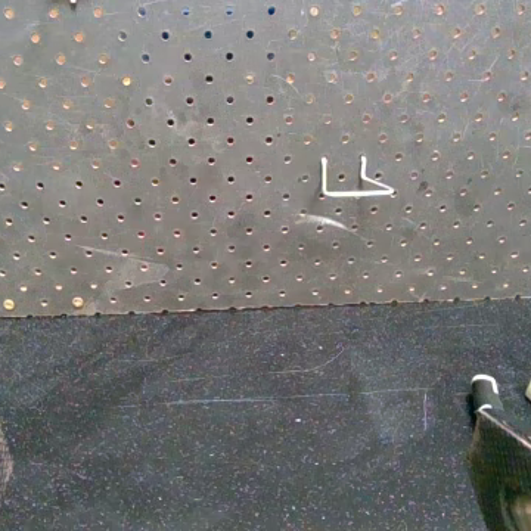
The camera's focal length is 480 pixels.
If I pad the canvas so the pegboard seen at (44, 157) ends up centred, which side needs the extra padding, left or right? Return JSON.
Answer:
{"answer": "left"}
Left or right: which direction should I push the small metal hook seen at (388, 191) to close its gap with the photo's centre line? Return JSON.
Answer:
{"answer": "left"}
